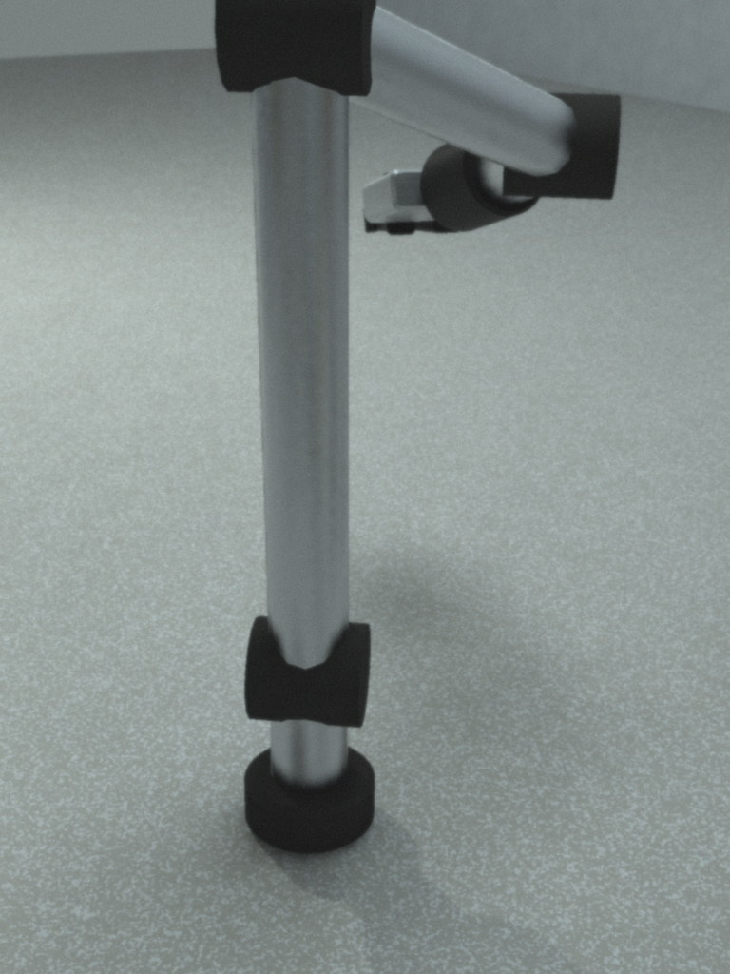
- Do you think the point at (605, 953) or the point at (51, 799) is closer to the camera?
- the point at (605, 953)
- need distance the point at (676, 16) to the point at (668, 624)
- around 3178 mm
- How far back is the point at (676, 16) relative to the point at (668, 624), as seen by the camera?
- around 2752 mm
- I want the one farther from the camera, the point at (44, 523) or the point at (336, 82).
- the point at (44, 523)
- For this image, determine the depth of the point at (449, 598).
- around 1173 mm
- How much is the distance from the point at (44, 523) to the point at (449, 598)?
- around 403 mm
